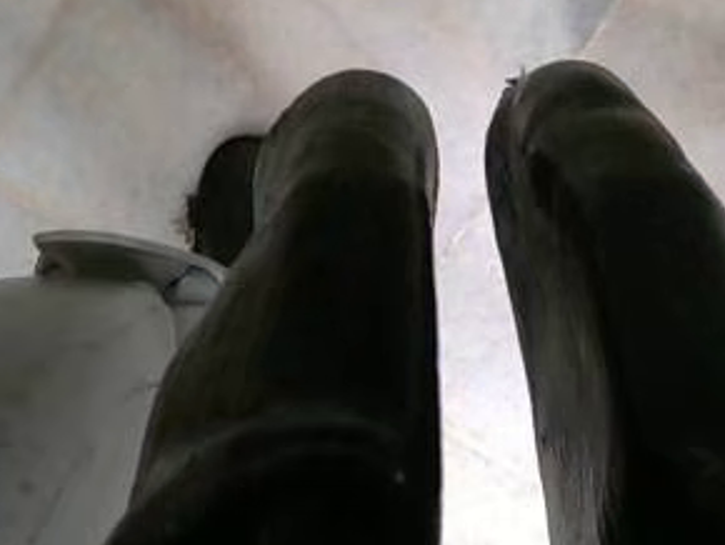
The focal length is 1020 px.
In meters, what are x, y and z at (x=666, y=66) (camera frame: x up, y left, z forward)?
(0.134, -0.197, 0.628)

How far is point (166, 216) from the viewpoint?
64.7 centimetres

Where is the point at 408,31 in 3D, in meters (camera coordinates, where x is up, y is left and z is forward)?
(0.152, -0.030, 0.622)

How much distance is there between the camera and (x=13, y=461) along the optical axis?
0.525 ft

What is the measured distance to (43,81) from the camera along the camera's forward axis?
62.9cm

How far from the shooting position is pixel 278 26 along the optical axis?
2.038 ft

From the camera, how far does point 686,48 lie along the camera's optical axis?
2.051ft

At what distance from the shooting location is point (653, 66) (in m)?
0.63

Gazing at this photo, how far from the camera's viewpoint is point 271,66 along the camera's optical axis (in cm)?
62.7

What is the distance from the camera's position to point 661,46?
62.5 centimetres

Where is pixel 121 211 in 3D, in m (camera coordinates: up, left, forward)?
(0.040, 0.152, 0.647)

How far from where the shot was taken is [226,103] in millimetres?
633
